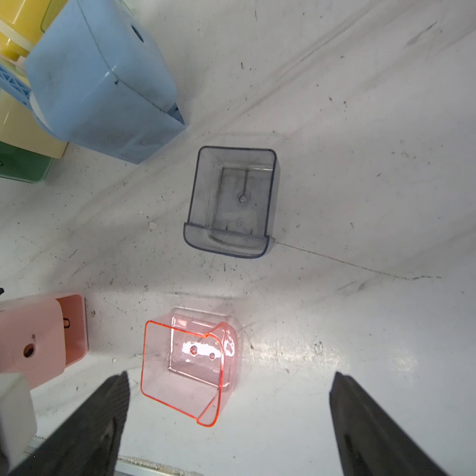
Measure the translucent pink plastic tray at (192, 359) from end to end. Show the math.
Actual span ≈ 7.6 cm
Edge pixels: (180, 412), (198, 311)
Apparent span = sqrt((198 - 180)^2 + (412 - 311)^2) = 103 px
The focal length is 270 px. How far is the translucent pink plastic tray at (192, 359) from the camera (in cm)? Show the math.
Distance = focal length * actual span / apparent span = 270 * 7.6 / 103 = 19.9 cm
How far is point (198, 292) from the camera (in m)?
0.203
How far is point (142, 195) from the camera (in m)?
0.219
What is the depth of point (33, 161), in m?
0.252
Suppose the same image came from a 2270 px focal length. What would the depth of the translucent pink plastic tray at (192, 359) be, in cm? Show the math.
Distance = focal length * actual span / apparent span = 2270 * 7.6 / 103 = 167.5 cm
